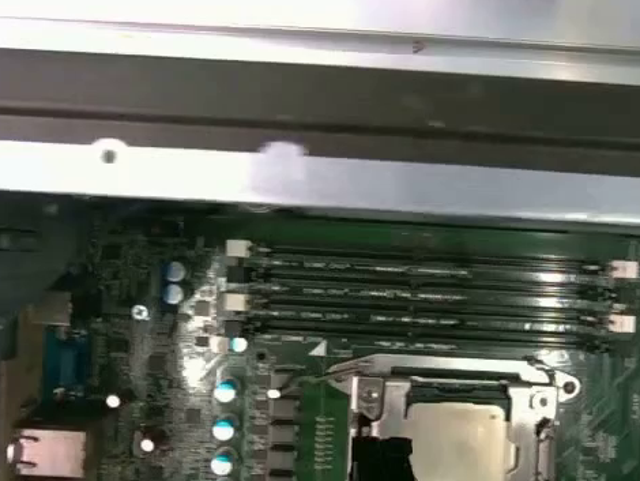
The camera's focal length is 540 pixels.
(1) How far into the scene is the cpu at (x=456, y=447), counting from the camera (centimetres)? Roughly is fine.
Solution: 21 centimeters
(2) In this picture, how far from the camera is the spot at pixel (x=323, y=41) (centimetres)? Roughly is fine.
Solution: 25 centimeters
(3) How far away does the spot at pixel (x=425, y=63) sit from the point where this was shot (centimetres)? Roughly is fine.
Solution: 25 centimeters
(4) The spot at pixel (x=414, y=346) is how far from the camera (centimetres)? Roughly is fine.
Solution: 22 centimeters
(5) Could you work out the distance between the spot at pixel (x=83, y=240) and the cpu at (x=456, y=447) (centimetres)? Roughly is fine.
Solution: 17 centimeters
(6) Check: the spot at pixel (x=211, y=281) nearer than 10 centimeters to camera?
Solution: nope
